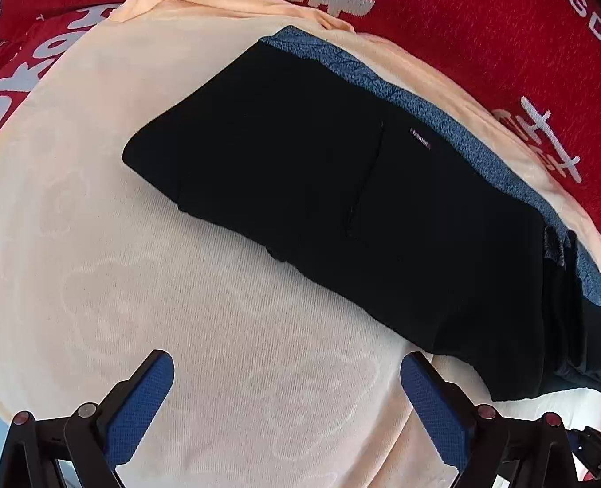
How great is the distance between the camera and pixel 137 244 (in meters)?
0.167

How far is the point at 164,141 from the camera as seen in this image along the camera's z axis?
164 mm

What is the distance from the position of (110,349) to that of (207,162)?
0.474ft

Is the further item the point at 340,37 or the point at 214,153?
the point at 340,37

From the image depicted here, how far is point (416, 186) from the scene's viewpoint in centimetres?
18.3

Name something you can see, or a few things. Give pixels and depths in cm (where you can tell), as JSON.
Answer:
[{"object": "red cloth", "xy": [505, 38]}, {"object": "peach blanket", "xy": [106, 259], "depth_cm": 16.0}]

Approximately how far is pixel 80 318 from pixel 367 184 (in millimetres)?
221

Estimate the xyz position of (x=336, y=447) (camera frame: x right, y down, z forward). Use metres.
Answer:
(0.028, 0.142, 0.155)

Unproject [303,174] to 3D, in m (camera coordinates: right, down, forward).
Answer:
(0.002, -0.044, 0.170)

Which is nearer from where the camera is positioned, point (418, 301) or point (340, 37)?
point (418, 301)

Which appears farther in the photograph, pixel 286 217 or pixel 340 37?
pixel 340 37

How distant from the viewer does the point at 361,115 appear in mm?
192

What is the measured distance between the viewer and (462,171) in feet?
0.661

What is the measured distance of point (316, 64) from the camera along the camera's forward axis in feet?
0.649

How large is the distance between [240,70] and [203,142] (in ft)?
0.252

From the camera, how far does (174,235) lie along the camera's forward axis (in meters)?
0.174

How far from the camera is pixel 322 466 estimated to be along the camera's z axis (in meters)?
0.150

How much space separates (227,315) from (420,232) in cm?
13.8
